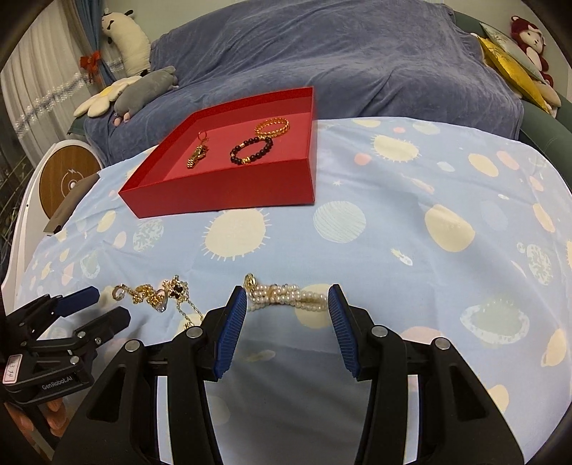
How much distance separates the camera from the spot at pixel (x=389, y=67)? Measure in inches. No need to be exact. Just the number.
23
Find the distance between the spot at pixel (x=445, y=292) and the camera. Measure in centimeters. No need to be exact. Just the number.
13
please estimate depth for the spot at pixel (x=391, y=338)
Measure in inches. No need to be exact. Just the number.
3
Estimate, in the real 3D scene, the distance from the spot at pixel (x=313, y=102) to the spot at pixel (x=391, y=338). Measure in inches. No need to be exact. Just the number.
11
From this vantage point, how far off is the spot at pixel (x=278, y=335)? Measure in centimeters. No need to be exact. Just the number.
14
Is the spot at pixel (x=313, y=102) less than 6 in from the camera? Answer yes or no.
No.
